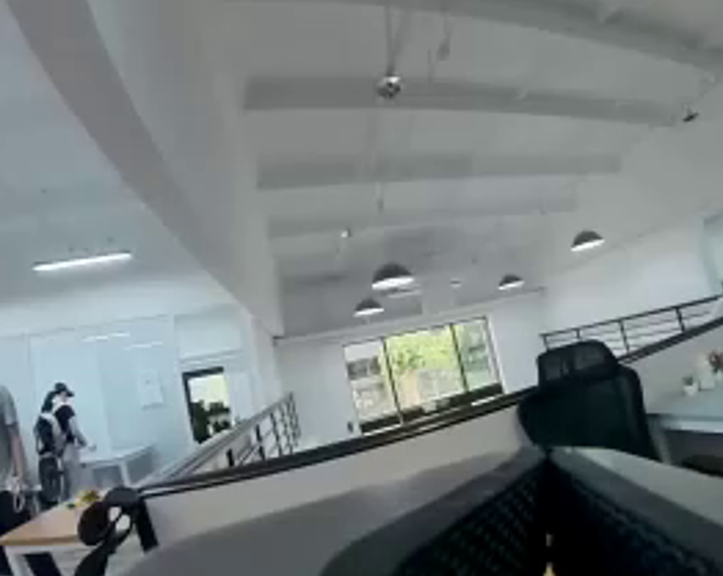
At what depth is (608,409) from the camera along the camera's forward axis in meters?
1.374

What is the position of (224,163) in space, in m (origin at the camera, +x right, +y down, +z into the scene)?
(-1.101, -0.934, 3.415)

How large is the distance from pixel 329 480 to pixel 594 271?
18.908 ft

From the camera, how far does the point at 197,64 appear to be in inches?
89.50

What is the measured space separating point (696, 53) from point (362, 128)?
375.3cm

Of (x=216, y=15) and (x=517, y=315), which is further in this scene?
(x=517, y=315)

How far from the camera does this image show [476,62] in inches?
141.72

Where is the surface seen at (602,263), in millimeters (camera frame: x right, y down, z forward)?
(3631, -360, 5646)

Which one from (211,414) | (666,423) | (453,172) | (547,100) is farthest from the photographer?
(211,414)

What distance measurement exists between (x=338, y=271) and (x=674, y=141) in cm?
569.0

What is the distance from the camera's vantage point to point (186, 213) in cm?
232.5

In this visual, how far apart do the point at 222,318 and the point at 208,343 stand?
1.249 feet

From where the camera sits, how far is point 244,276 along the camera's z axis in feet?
14.076

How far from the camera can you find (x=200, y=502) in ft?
4.447

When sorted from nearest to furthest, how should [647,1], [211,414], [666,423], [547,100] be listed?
[666,423] → [647,1] → [547,100] → [211,414]

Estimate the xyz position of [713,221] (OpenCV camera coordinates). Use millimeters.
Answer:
(4771, -917, 4301)

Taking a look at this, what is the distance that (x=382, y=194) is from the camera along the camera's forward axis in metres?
5.905

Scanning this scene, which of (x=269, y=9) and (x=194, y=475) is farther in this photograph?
(x=269, y=9)

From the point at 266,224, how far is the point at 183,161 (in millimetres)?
4315

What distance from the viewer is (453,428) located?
1.455 metres

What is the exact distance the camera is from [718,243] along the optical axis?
13.864 ft

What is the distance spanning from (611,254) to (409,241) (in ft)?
10.868

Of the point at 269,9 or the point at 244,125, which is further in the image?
the point at 244,125
